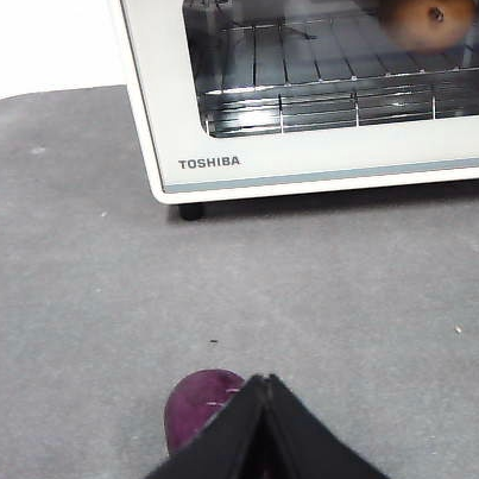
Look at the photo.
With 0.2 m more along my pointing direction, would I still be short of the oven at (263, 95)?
Yep

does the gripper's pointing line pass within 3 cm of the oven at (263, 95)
Nope

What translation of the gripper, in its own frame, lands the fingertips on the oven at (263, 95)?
Left by 0.001 m / up by 0.063 m / forward by 0.259 m

